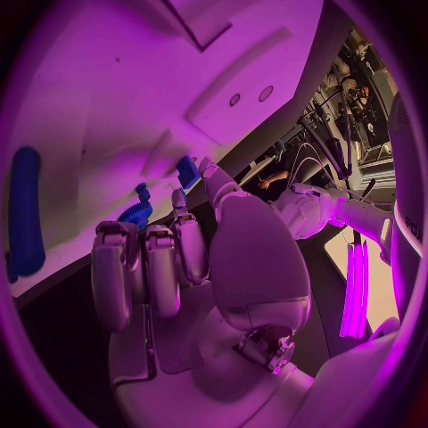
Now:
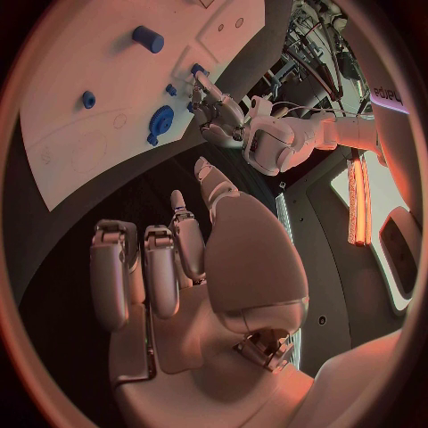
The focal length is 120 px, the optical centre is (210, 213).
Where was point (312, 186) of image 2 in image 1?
[305, 249]
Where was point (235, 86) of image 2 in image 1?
[241, 159]
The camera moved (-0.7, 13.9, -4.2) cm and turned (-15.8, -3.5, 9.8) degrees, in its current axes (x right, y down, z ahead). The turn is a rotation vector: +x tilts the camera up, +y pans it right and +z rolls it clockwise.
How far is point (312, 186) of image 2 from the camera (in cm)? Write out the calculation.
Same point in image 1: (305, 249)
Lens distortion: too large to triangulate
Depth ≈ 185.5 cm
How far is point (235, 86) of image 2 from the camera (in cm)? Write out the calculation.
Same point in image 1: (241, 159)
Lens distortion: too large to triangulate
Depth ≈ 36.4 cm
